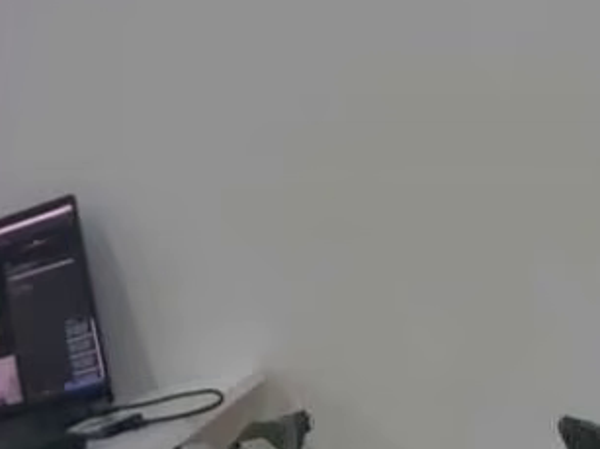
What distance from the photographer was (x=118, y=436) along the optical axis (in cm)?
64.2

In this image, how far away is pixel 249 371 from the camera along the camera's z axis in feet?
2.624

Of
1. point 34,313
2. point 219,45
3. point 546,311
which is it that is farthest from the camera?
point 34,313

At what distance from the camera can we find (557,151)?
65.7 centimetres

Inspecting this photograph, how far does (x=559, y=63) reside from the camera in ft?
2.166

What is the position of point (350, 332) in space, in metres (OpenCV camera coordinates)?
(0.061, 0.126, 0.747)

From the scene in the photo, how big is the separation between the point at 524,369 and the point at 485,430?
0.268 ft

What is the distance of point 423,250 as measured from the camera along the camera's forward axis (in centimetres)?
71.4

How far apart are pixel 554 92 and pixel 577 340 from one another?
0.869 ft

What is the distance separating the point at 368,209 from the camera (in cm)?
74.2

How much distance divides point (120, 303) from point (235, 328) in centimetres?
17.0

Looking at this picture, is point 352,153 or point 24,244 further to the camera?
point 24,244

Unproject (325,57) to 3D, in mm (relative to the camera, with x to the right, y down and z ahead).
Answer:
(33, -193, 771)

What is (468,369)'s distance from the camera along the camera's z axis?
0.688 meters

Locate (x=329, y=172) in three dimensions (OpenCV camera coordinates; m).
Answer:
(0.037, -0.059, 0.764)

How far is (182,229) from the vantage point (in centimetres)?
84.4

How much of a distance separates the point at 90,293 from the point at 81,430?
0.744ft

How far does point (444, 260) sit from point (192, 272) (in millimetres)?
322

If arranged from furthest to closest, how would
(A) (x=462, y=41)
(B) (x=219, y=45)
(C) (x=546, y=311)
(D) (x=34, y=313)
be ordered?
(D) (x=34, y=313), (B) (x=219, y=45), (A) (x=462, y=41), (C) (x=546, y=311)

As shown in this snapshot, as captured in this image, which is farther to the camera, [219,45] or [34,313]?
[34,313]

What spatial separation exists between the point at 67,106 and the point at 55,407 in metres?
0.389

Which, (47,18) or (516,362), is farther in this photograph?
(47,18)

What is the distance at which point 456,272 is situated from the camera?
2.288 feet
